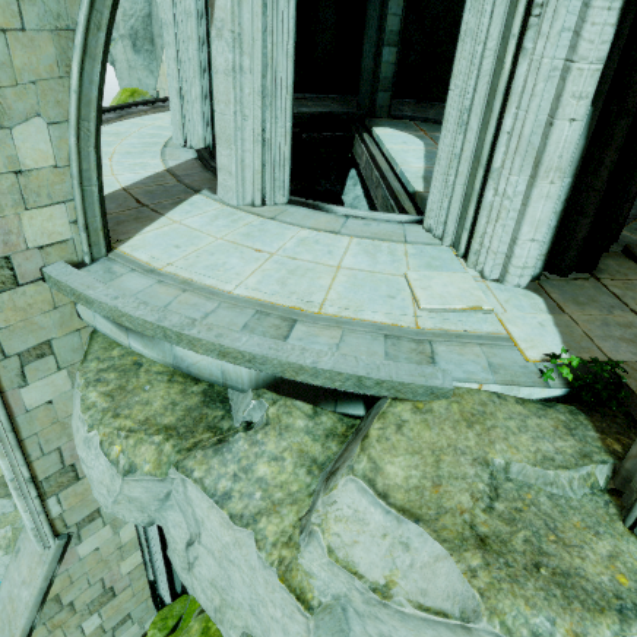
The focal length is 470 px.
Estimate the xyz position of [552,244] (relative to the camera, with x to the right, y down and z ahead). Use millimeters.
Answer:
(2871, -920, 5780)

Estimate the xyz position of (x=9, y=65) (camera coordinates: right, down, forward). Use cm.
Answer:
(-283, -233, 405)

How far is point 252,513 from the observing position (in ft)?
12.8

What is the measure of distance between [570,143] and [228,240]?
13.4 ft

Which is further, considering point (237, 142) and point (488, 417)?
point (237, 142)

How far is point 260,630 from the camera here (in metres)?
4.03

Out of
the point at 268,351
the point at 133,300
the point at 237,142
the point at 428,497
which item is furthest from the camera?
the point at 237,142

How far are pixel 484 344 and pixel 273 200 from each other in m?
4.10

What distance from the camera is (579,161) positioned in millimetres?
4918

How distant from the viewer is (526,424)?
3.81 m

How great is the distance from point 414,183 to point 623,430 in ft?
20.0

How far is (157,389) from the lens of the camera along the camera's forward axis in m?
4.98

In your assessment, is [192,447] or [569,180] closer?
[192,447]

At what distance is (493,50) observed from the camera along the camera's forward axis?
506 cm

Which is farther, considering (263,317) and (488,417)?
(263,317)

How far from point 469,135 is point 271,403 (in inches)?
155

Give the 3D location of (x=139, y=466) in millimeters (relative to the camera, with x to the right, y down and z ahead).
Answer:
(-1625, 1331, 4285)

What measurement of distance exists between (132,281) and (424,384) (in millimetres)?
3333

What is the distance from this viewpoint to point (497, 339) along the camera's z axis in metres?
4.69

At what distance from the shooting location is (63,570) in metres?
7.44

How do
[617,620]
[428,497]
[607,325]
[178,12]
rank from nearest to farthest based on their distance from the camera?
[617,620], [428,497], [607,325], [178,12]

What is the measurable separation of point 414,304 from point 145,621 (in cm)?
913

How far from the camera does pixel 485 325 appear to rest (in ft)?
16.1
